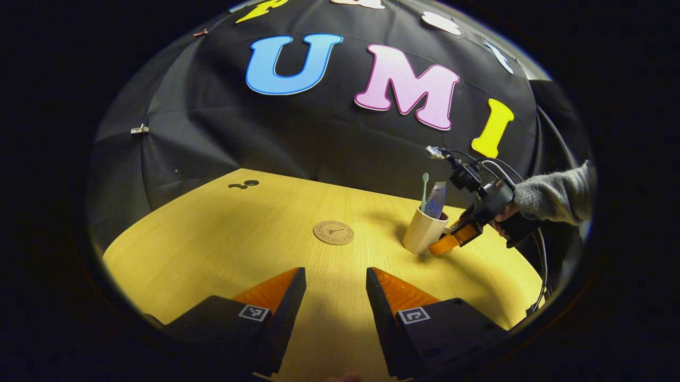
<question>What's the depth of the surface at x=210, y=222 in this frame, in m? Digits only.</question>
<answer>0.286</answer>
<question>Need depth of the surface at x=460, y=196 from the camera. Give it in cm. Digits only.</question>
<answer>64.5</answer>
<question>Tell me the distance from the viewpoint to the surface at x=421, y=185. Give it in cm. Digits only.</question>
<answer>62.5</answer>
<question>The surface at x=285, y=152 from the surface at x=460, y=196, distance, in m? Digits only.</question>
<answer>0.790</answer>
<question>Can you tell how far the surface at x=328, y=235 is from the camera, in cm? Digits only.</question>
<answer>34.5</answer>
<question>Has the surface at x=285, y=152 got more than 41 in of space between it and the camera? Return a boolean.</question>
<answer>false</answer>
